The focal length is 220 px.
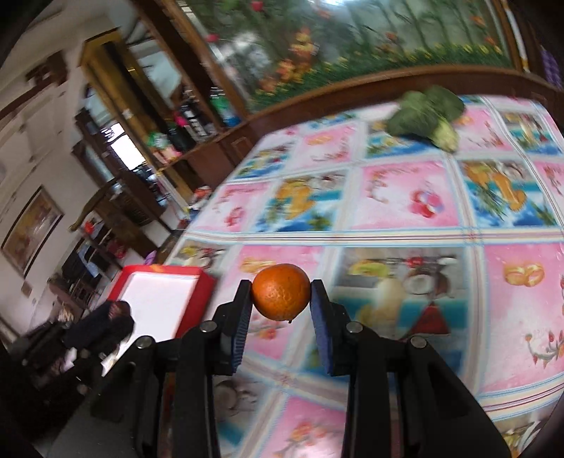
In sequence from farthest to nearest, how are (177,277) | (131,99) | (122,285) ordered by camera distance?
(131,99)
(122,285)
(177,277)

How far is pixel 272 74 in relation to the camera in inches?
41.31

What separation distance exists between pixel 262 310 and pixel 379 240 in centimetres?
14.6

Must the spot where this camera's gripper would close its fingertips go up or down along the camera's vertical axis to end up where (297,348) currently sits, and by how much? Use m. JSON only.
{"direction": "down", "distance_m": 0.063}

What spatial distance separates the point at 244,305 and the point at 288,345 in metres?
0.102

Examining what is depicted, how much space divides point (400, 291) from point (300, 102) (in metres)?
1.213

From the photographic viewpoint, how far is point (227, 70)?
1.113 m

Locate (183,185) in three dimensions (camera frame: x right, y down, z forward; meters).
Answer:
(-0.979, -0.481, 2.029)

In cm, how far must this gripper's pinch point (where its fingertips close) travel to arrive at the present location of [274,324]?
8.4

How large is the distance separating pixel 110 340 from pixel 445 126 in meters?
0.423

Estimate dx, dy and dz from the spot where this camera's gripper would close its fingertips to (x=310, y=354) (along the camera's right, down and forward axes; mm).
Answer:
(24, 64, 28)

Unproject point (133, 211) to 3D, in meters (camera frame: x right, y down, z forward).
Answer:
(-2.760, -0.398, 3.423)

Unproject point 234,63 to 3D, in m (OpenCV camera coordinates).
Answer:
(-0.292, -1.090, 1.067)

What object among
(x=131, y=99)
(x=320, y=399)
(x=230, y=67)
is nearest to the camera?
(x=320, y=399)

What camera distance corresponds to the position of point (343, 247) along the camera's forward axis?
21.8 cm

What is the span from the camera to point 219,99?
3.922ft

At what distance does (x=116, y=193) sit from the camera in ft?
11.003

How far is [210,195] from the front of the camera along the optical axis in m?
1.750

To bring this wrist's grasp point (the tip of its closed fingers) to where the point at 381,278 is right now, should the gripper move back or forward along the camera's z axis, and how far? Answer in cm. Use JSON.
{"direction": "forward", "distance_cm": 4.4}

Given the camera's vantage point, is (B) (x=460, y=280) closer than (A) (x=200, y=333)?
No

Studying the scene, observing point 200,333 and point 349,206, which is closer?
point 200,333

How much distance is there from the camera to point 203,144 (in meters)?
1.430

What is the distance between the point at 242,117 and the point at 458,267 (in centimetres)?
147.2

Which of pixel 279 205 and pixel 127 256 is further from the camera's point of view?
pixel 127 256

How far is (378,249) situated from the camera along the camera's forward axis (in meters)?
0.194

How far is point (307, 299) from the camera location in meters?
0.112
